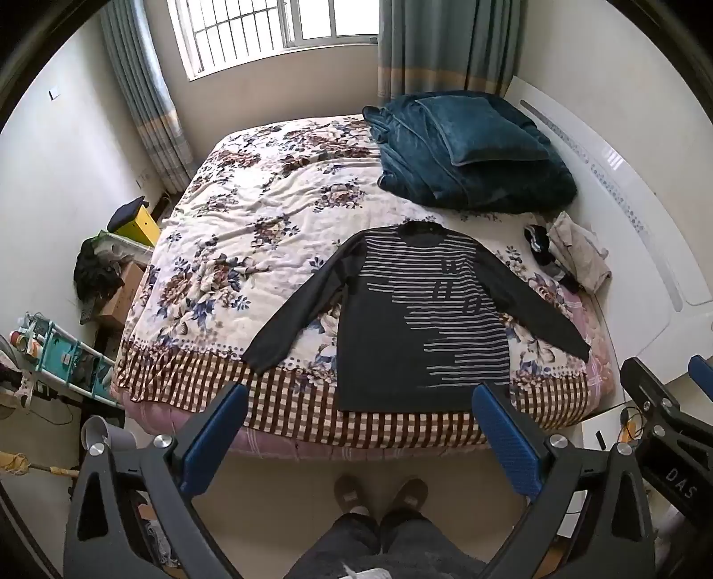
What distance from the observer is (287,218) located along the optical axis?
3.108 feet

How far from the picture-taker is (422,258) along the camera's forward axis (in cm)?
84.9

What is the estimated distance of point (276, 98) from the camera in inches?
56.56

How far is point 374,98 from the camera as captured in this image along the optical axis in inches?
58.37

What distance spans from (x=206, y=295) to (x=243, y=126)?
62.16 inches

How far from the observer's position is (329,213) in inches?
37.37

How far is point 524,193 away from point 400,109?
28.98 inches

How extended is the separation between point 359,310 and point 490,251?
1.696 feet

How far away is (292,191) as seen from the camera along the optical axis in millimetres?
1023

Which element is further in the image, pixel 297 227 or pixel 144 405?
pixel 297 227

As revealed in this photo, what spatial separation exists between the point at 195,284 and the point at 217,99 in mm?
1590

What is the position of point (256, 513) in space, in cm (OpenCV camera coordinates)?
(-43.4, 87.9, 80.1)

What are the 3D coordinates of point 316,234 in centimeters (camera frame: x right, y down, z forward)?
(-15.5, -22.9, 90.0)

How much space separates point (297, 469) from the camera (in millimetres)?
915

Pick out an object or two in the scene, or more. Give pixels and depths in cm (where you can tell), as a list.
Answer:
- folded teal blanket [473,152]: 80.0 cm
- white headboard [624,214]
- floral quilt [249,223]: 94.0 cm

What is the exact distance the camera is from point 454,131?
880mm

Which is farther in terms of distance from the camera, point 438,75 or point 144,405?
point 438,75
